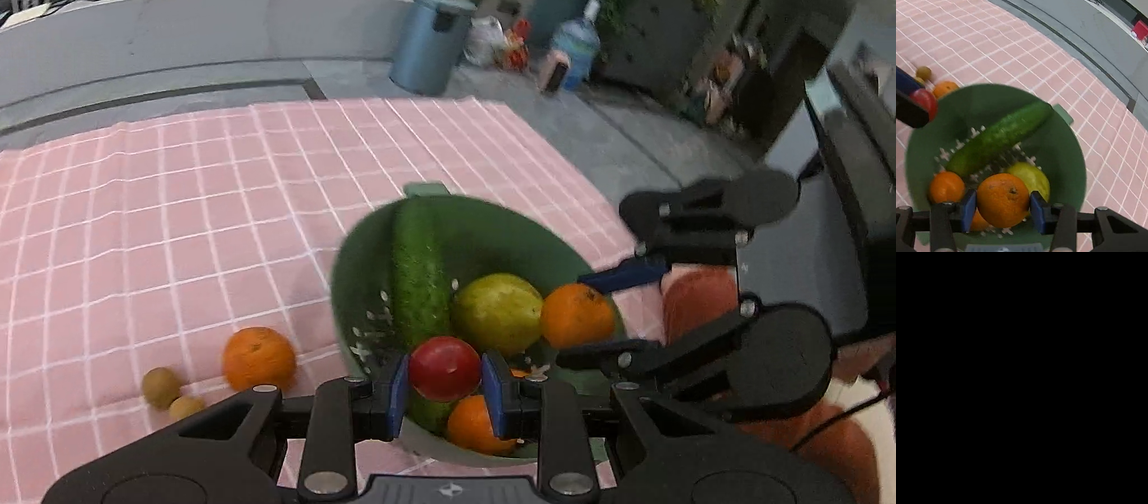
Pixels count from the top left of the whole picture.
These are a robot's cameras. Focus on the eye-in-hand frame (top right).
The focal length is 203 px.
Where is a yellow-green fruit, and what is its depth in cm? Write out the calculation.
Position in the image: (1034, 176)
Edges: (1015, 163), (1050, 195)
Size in the image = √((1050 − 1015)² + (195 − 163)²) = 47 px
True size ≈ 5.4 cm
Depth = focal length × true size ÷ size in the image = 203 × 5.4 ÷ 47 = 23.3 cm
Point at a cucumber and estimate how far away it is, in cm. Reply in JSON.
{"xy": [996, 138], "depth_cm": 22.0}
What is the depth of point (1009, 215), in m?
0.134
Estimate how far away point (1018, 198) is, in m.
0.136
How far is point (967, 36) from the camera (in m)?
0.377
